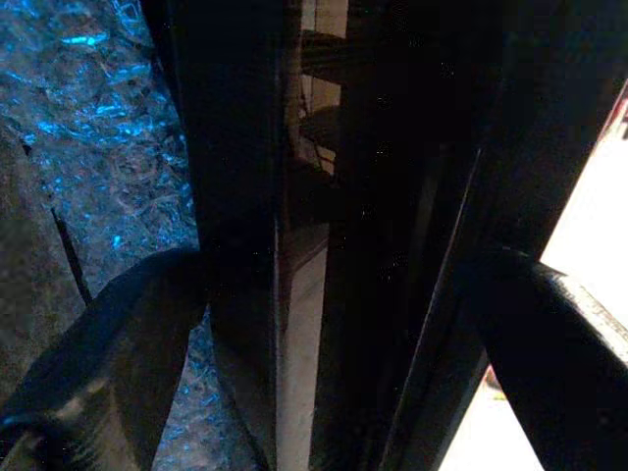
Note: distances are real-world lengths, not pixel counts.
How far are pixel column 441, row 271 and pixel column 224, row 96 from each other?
About 7.6 cm.

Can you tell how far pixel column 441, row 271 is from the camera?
About 11.2 cm.

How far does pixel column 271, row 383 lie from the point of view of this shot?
About 10.3 cm.

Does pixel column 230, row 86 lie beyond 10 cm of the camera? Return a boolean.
False

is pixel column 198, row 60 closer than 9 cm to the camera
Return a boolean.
True

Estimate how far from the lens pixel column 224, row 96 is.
About 6.8 cm.

